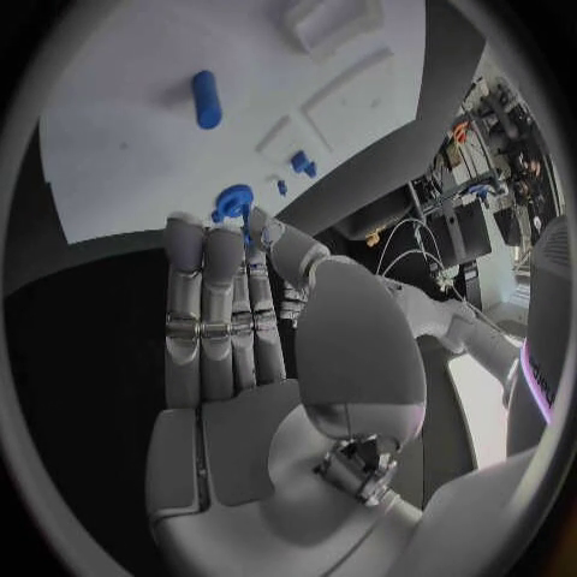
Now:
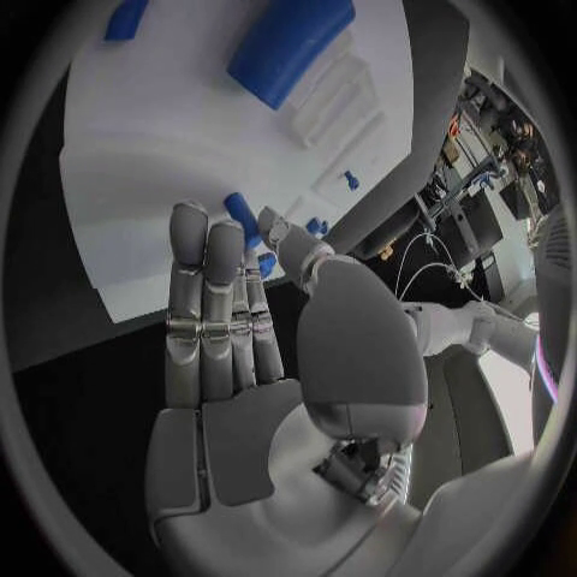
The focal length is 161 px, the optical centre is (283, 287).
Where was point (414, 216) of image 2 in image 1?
[404, 209]
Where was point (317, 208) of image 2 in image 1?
[307, 140]
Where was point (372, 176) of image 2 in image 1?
[372, 123]
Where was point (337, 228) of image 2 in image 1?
[326, 181]
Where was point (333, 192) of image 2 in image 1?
[326, 125]
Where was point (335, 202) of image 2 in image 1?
[328, 141]
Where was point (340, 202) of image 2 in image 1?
[334, 144]
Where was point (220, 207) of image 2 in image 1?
[187, 91]
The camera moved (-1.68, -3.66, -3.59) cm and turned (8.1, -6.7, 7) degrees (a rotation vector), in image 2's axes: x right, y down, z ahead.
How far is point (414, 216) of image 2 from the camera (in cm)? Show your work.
Match in image 1: (404, 209)
Lens distortion: too large to triangulate
Depth by eye ~ 99.2 cm
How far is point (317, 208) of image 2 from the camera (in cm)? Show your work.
Match in image 1: (307, 140)
Lens distortion: too large to triangulate
Depth by eye ~ 22.7 cm
